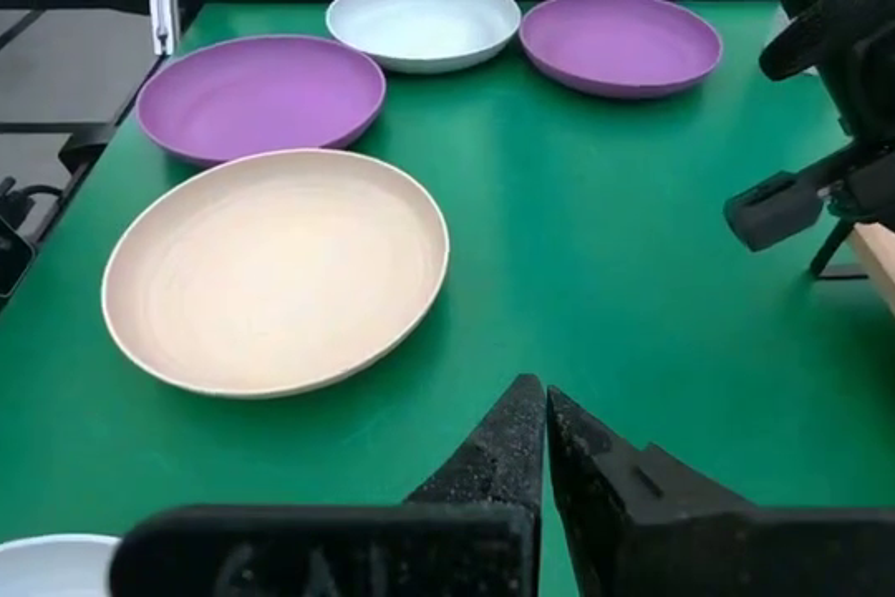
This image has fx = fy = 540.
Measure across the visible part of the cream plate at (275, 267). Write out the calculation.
Actual size: about 19.4 cm
Edges: (102, 309), (449, 239)
Size in pixels = sqrt((449 - 102)^2 + (309 - 239)^2) = 354 px
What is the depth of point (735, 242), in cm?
37.3
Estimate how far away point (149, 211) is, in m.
0.332
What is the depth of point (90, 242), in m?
0.366
